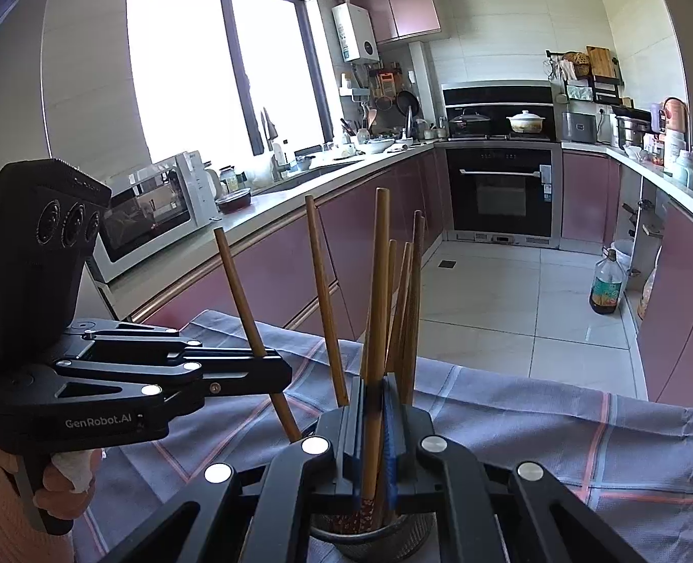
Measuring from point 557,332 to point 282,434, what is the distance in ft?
4.63

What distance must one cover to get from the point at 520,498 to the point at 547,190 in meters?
2.20

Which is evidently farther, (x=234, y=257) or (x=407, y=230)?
(x=407, y=230)

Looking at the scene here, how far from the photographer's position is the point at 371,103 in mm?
2174

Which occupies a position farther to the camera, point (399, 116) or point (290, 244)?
point (399, 116)

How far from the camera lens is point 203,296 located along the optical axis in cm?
72.6

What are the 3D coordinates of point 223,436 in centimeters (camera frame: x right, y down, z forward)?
(-13.9, 16.5, 29.2)

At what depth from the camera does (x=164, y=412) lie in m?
0.09

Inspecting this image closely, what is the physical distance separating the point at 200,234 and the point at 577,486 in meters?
0.97

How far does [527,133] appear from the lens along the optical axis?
1.73 m

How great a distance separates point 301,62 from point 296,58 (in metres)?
0.06

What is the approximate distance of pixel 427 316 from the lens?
1584 mm

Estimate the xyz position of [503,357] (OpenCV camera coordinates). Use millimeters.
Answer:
(677, 320, 1201)

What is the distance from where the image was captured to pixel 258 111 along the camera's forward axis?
62.78 inches

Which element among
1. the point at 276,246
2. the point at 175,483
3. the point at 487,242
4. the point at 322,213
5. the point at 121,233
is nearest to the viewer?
the point at 175,483

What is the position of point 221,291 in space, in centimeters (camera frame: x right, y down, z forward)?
(-32.9, 2.0, 77.2)

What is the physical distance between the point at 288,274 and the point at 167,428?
906 mm

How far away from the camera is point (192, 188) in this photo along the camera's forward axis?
793mm

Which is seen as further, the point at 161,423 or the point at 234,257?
the point at 234,257

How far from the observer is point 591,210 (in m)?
1.57

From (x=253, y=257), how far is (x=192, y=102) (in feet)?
3.45

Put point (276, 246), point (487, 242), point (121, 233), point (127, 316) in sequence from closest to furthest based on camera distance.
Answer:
point (127, 316), point (121, 233), point (276, 246), point (487, 242)

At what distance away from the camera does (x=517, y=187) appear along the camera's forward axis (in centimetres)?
183.2
